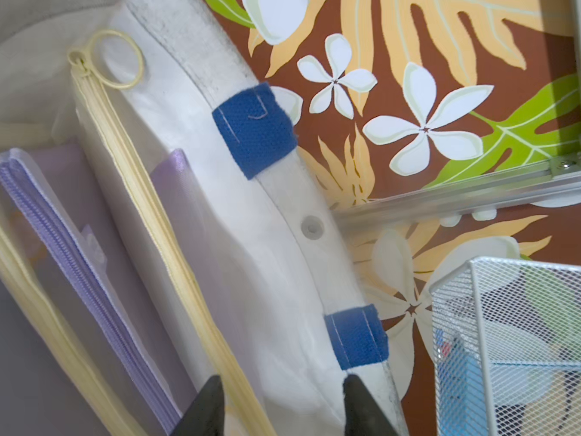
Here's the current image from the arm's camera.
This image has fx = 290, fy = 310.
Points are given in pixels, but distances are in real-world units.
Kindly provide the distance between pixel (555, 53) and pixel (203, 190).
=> Just about 34.1 centimetres.
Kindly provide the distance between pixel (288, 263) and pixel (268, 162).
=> Just about 7.0 centimetres.
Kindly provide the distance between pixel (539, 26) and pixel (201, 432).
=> Just about 37.9 centimetres.
